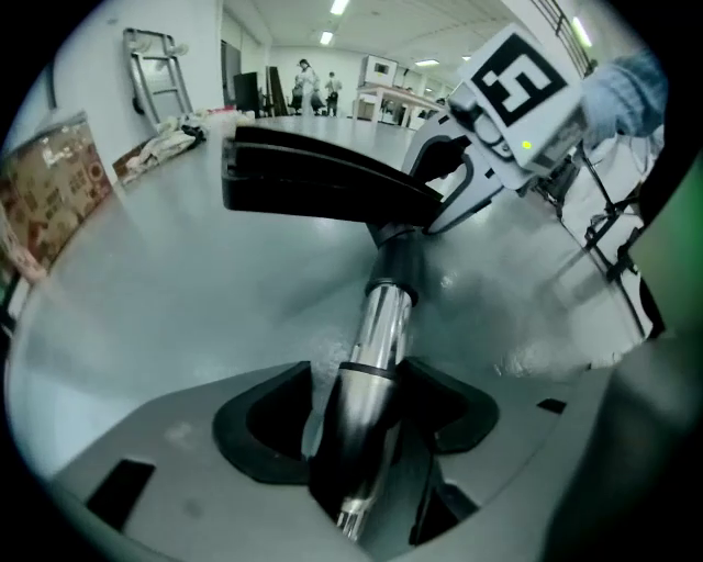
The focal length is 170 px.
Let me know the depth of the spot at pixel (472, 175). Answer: Approximately 12.0 cm
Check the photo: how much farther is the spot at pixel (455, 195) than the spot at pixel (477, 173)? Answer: Approximately 2.4 cm
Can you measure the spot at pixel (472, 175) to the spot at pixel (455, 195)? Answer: Approximately 2.6 cm
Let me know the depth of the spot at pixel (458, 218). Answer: Approximately 14.6 cm
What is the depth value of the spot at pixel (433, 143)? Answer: Approximately 13.5 cm
